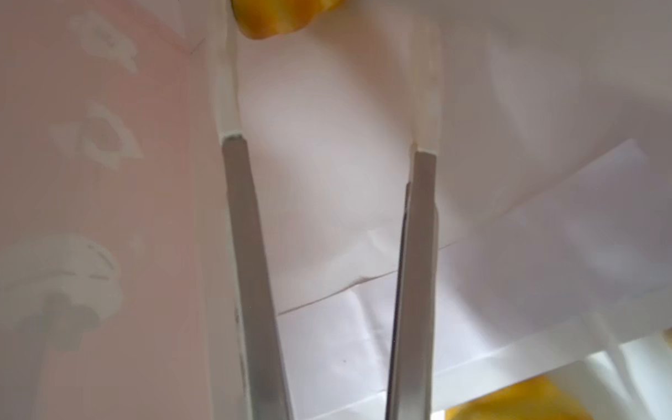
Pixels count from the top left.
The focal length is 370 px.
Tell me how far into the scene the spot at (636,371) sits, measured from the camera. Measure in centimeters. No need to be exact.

Roughly 14 centimeters.

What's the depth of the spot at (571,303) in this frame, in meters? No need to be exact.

Roughly 0.15 meters from the viewpoint.

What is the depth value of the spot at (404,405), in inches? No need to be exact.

Maybe 3 inches.

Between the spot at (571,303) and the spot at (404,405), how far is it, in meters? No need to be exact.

Just about 0.11 meters.

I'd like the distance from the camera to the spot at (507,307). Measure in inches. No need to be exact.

Somewhere near 6 inches.

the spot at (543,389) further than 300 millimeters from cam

No

